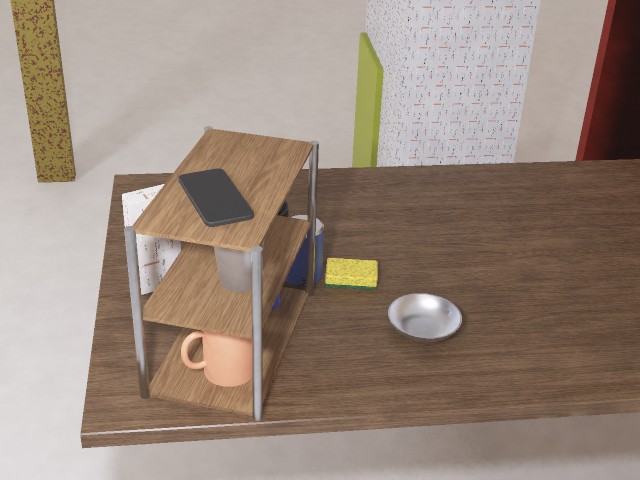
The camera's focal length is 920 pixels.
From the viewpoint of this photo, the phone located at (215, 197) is 4.3 ft away.
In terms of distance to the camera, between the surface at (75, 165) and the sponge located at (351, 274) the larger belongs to the surface at (75, 165).
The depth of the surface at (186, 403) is 4.5 ft.
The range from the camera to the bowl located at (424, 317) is 5.2 ft.
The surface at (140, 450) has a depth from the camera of 7.2 ft.
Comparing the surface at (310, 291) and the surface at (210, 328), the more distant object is the surface at (310, 291).
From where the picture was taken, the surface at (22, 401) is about 7.6 ft away.
